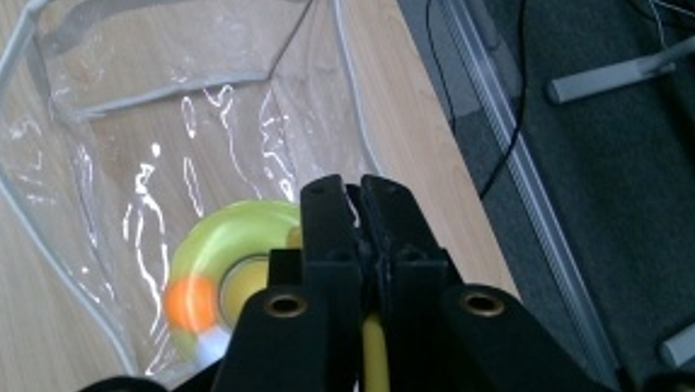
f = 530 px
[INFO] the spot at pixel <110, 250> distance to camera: 43 cm
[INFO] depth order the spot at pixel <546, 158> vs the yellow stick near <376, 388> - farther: The spot at pixel <546, 158>
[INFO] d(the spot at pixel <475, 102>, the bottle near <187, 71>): Bottle not visible
